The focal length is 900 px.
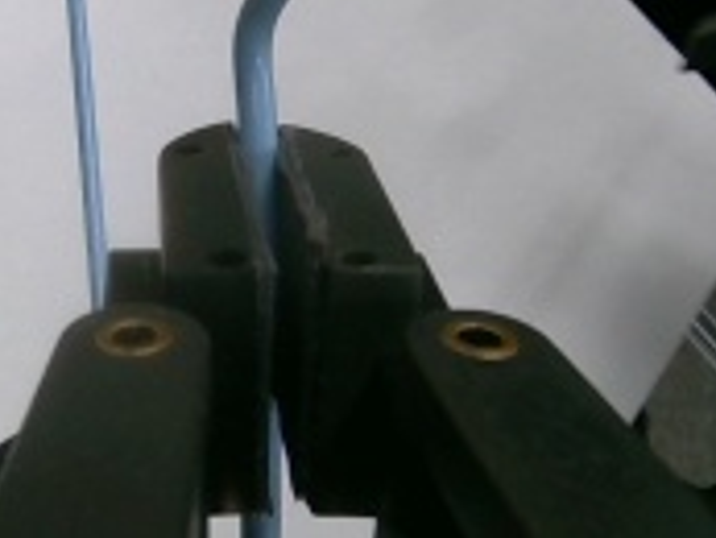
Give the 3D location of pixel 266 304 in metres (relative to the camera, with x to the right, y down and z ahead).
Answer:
(-0.009, 0.003, 0.089)

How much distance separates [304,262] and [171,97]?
35.5 cm

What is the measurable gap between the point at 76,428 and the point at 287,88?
420 millimetres

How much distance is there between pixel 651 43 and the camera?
2.207 ft

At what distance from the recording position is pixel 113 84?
0.413 meters

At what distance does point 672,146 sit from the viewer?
0.632 metres

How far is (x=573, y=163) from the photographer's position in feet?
1.873

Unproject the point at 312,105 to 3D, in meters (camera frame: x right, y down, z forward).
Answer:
(-0.025, -0.085, 0.475)

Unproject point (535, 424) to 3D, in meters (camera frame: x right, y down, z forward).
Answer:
(0.013, 0.012, 0.071)

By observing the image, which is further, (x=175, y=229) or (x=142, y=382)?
(x=175, y=229)

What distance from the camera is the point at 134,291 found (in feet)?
0.309

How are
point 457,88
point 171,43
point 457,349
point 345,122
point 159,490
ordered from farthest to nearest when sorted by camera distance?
point 457,88
point 345,122
point 171,43
point 457,349
point 159,490

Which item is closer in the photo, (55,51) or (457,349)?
(457,349)

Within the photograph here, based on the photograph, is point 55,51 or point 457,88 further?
point 457,88

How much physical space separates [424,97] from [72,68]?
20.7 cm

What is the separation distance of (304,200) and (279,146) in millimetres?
17

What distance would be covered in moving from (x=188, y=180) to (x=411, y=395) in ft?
0.136

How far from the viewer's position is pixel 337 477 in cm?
9.4

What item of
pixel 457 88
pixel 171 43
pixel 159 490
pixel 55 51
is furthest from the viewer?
pixel 457 88

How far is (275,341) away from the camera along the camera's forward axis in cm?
10.1

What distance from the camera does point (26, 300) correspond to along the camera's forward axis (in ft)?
1.143

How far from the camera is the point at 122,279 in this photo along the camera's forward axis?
96 mm

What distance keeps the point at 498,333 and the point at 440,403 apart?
0.49 inches
